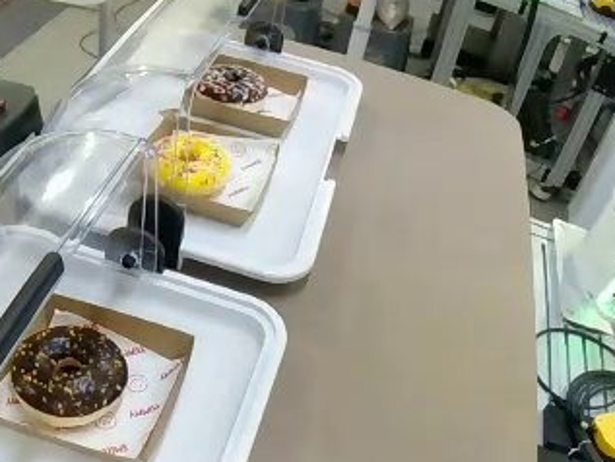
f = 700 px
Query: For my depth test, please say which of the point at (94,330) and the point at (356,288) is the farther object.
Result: The point at (356,288)
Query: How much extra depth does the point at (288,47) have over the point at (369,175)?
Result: 0.220 m
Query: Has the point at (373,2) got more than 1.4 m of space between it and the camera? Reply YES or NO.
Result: YES
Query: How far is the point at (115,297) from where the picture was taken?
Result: 0.615 m
